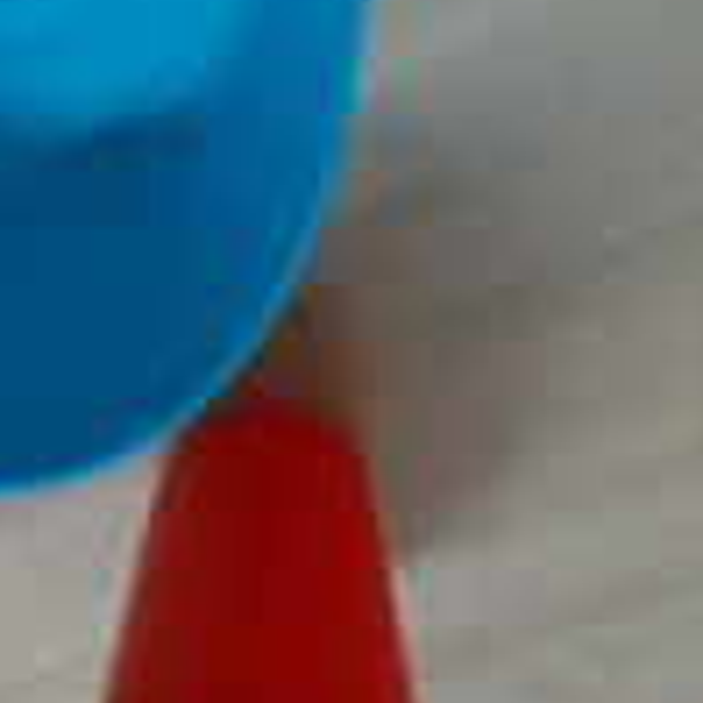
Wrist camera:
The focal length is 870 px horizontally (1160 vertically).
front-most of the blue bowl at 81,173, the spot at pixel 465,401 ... blue bowl at 81,173
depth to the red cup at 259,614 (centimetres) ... 13.3
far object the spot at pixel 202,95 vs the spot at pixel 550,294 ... spot at pixel 550,294
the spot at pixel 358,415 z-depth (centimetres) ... 18.3
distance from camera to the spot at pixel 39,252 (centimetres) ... 14.0
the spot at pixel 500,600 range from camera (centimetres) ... 21.2
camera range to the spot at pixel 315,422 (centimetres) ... 18.0
